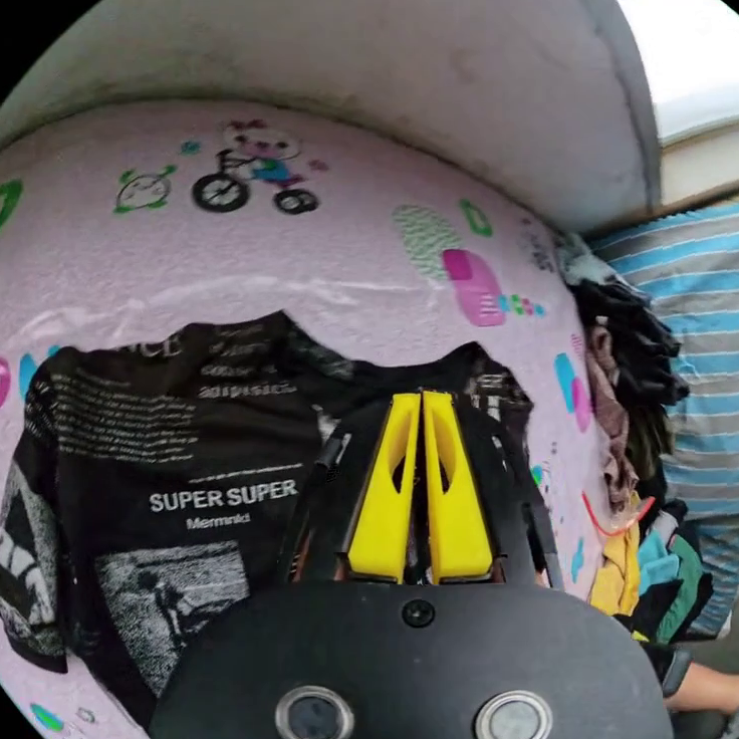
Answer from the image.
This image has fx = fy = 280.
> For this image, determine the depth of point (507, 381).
As far as I can tell, point (507, 381) is 336 mm from the camera.
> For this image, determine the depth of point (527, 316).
As far as I can tell, point (527, 316) is 448 mm from the camera.
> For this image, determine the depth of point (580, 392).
As far as I can tell, point (580, 392) is 527 mm from the camera.
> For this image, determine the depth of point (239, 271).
As far as I can tell, point (239, 271) is 209 mm from the camera.
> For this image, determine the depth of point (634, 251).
As far as I can tell, point (634, 251) is 689 mm from the camera.
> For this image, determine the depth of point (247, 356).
As far as I can tell, point (247, 356) is 187 mm from the camera.
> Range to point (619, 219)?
The z-distance from the camera to point (619, 219) is 698 mm.
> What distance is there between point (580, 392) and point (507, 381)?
The real-world distance between point (580, 392) and point (507, 381) is approximately 358 mm.
